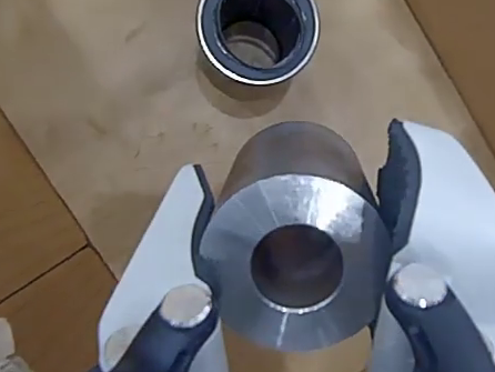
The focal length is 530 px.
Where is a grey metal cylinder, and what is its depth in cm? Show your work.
Location: (296, 261)
Edge pixels: (211, 265), (376, 211)
Apparent span = sqrt((376 - 211)^2 + (265 - 211)^2) = 174 px
Real span ≈ 3.2 cm
Distance = focal length * real span / apparent span = 530 * 3.2 / 174 = 9.7 cm
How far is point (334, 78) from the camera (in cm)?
29.4
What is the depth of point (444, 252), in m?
0.09
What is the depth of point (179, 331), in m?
0.09
